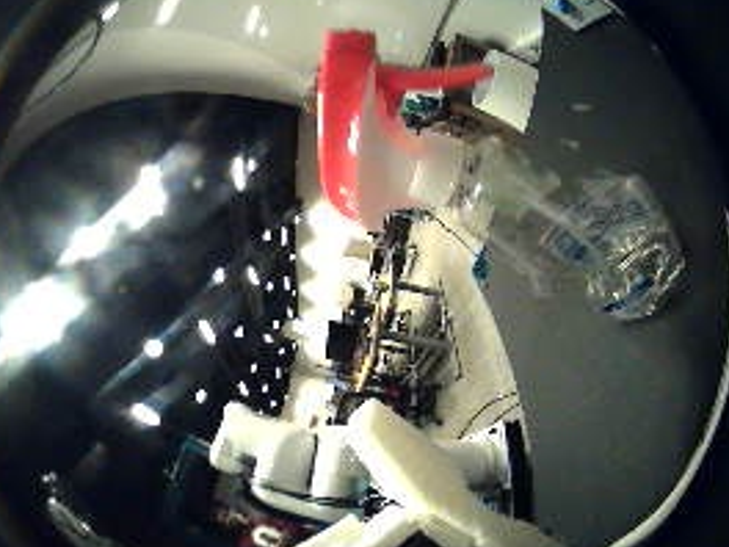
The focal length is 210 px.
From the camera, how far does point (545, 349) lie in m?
0.206

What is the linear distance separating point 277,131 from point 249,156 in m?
1.102

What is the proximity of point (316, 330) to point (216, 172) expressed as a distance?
5.576 metres

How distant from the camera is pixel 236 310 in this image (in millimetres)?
4197

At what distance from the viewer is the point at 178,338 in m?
2.722

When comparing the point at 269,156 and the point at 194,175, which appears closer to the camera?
the point at 194,175

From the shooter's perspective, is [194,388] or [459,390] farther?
[194,388]

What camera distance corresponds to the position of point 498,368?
1161 millimetres

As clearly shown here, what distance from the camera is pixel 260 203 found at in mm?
4282

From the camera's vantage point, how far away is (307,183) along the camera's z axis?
17.365 feet

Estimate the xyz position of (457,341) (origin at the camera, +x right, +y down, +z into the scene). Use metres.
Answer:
(0.878, 0.630, 1.834)

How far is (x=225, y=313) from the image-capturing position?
3.859 meters

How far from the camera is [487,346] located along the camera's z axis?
1.364 metres

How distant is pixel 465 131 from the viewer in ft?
2.944

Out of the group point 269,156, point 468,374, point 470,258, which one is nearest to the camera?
point 468,374

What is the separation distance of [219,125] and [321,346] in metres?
6.646

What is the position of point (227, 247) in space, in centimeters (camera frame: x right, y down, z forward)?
(-264.1, -54.4, 363.1)

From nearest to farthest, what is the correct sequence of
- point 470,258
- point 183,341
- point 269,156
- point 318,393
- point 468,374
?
1. point 468,374
2. point 470,258
3. point 183,341
4. point 269,156
5. point 318,393

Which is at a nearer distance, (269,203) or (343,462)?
(343,462)

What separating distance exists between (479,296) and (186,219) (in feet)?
13.124

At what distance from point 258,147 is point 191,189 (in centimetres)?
177.8

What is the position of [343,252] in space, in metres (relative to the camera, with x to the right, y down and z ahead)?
(-0.545, -0.553, 5.561)

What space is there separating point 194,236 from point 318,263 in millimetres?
3763
